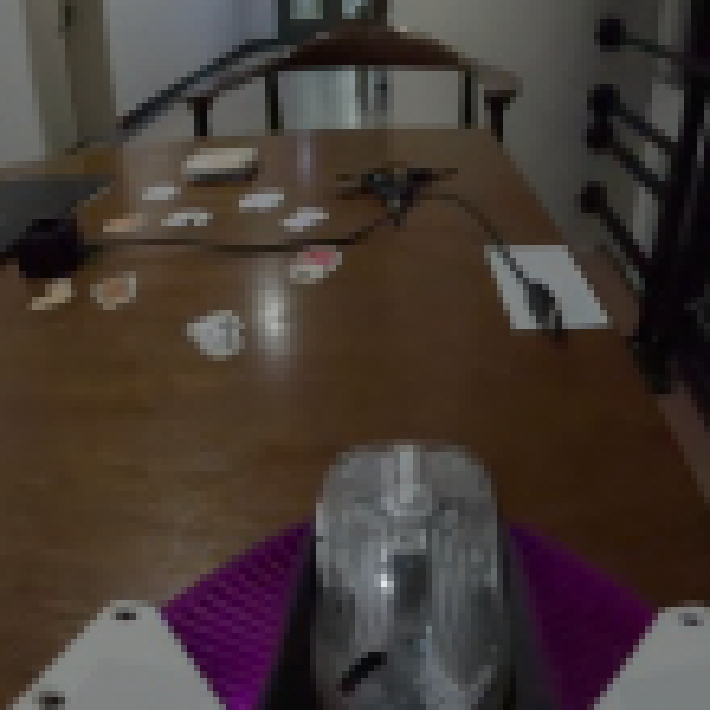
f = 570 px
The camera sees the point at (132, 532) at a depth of 21 cm.
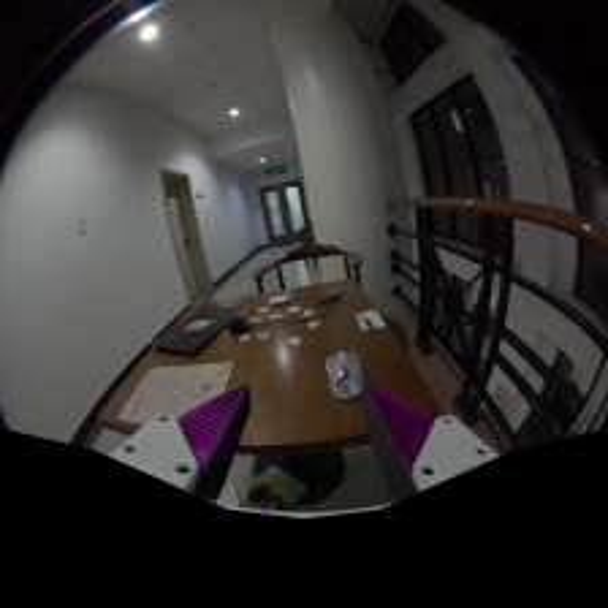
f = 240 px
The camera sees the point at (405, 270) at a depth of 182 cm.
